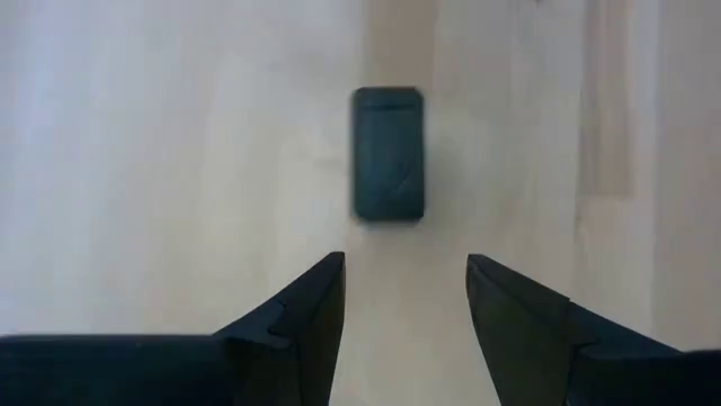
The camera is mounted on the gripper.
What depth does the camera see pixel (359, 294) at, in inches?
8.6 inches
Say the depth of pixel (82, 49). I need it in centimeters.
23.5 centimeters
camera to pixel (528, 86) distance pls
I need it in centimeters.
22.5 centimeters
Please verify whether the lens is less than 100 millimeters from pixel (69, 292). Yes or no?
No
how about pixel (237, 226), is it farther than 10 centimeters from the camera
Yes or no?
Yes
